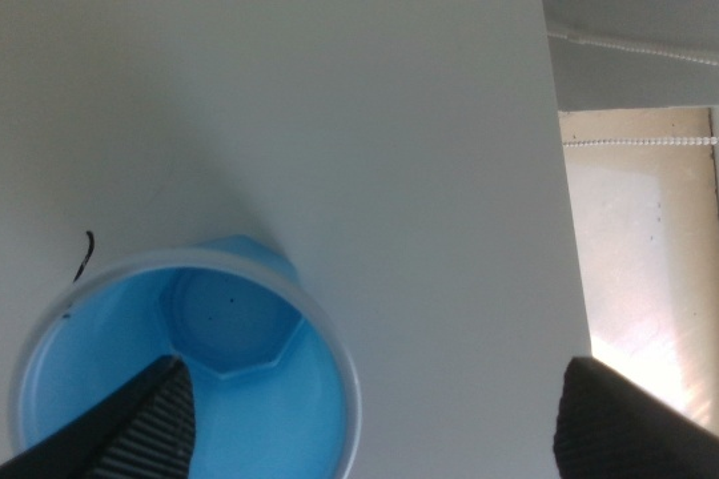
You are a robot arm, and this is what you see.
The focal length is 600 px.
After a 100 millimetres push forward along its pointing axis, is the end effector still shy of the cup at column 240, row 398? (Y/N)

N.

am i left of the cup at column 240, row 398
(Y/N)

N.

